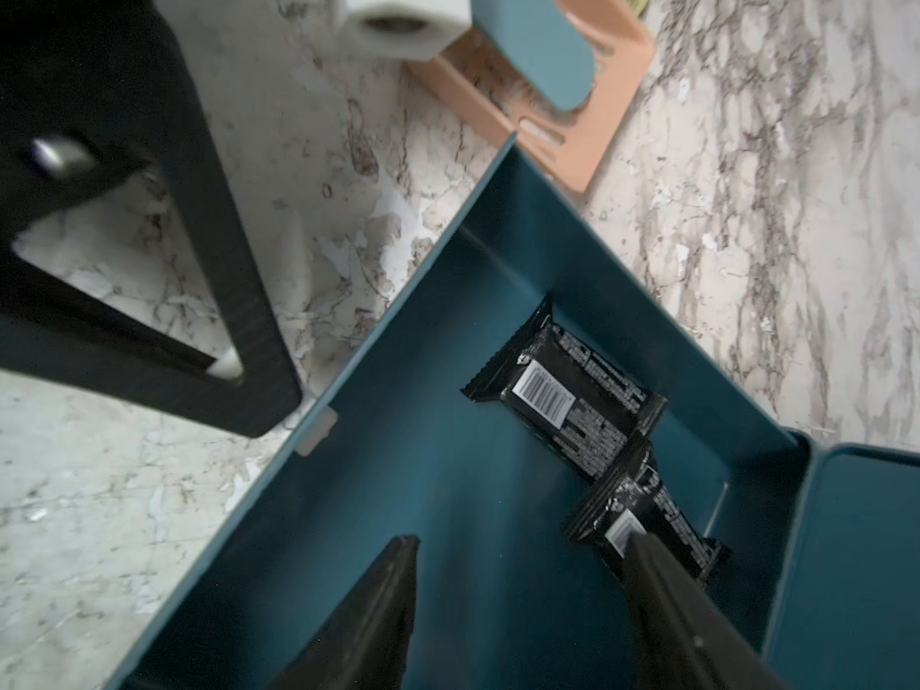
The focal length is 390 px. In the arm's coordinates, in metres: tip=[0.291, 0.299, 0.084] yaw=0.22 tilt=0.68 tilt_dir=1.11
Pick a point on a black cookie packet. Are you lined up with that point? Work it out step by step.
Black cookie packet: at (576, 398)
Going straight down, the gripper lands at: (437, 485)
Gap right in the image ≈ 0.055 m
Gap up in the image ≈ 0.032 m
Image right, in the arm's axes = (cos(yaw), sin(yaw)) = (cos(0.22), sin(0.22)) = (0.976, 0.218)
Image up, in the arm's axes = (-sin(yaw), cos(yaw)) = (-0.218, 0.976)
Move = gap right × image right + gap up × image up = 0.055 × (0.976, 0.218) + 0.032 × (-0.218, 0.976) = (0.047, 0.043) m
New position = tip + move = (0.291, 0.299) + (0.047, 0.043) = (0.338, 0.342) m
Distance to move = √(0.047² + 0.043²) = 0.064 m
Lined up (within 0.02 m)? 0.064 ≥ 0.02, so no
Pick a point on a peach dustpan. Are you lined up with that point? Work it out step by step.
Peach dustpan: at (480, 102)
Going straight down, the gripper lands at: (437, 485)
Gap right in the image ≈ 0.010 m
Gap up in the image ≈ 0.140 m
Image right, in the arm's axes = (cos(yaw), sin(yaw)) = (cos(0.22), sin(0.22)) = (0.976, 0.218)
Image up, in the arm's axes = (-sin(yaw), cos(yaw)) = (-0.218, 0.976)
Move = gap right × image right + gap up × image up = 0.010 × (0.976, 0.218) + 0.140 × (-0.218, 0.976) = (-0.021, 0.139) m
New position = tip + move = (0.291, 0.299) + (-0.021, 0.139) = (0.270, 0.438) m
Distance to move = √((-0.021)² + 0.139²) = 0.141 m
Lined up (within 0.02 m)? 0.141 ≥ 0.02, so no
